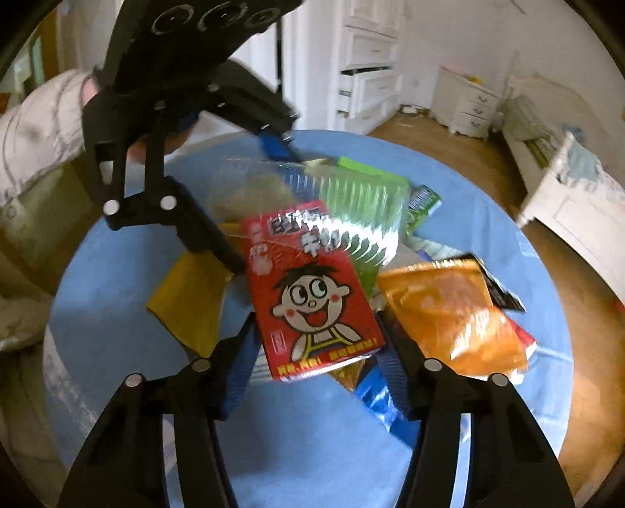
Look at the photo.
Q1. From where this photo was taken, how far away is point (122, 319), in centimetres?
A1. about 15.0 cm

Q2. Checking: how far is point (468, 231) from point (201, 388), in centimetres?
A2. about 26.2 cm

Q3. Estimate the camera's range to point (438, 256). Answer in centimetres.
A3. about 19.9 cm

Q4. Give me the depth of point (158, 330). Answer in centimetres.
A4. about 15.0 cm

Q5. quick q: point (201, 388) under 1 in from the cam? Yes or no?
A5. no

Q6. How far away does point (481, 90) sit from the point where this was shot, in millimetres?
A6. about 1400 mm

